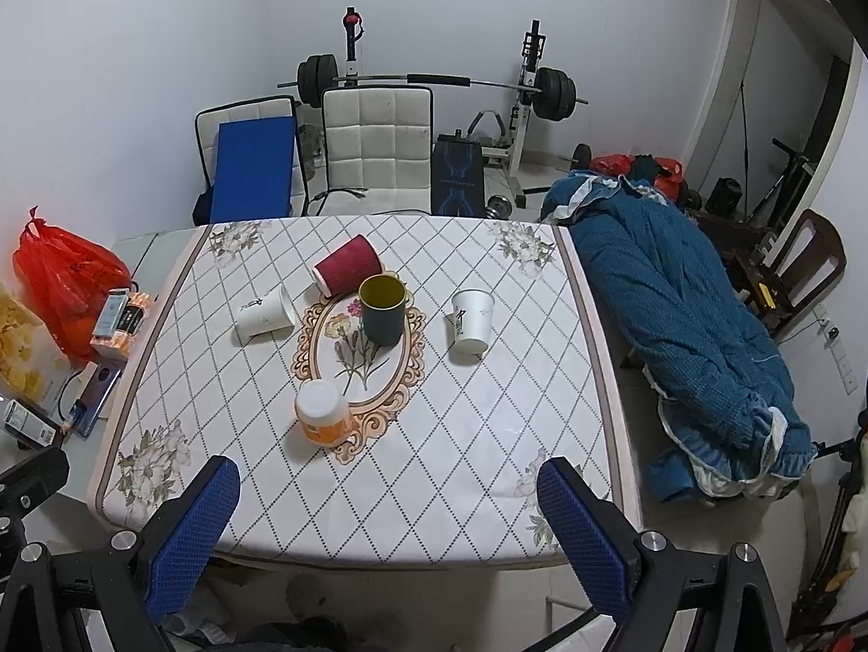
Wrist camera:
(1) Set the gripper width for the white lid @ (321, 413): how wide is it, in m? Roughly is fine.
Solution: Approximately 0.06 metres.
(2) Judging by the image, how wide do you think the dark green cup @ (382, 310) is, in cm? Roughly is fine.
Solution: Just about 7 centimetres.
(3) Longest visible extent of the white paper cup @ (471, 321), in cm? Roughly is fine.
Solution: Approximately 11 centimetres.
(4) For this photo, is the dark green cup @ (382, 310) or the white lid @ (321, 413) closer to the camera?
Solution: That's the white lid.
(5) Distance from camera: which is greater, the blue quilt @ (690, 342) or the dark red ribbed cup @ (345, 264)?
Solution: The blue quilt is the farther one.
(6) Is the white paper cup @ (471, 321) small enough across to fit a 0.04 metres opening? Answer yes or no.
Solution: No.
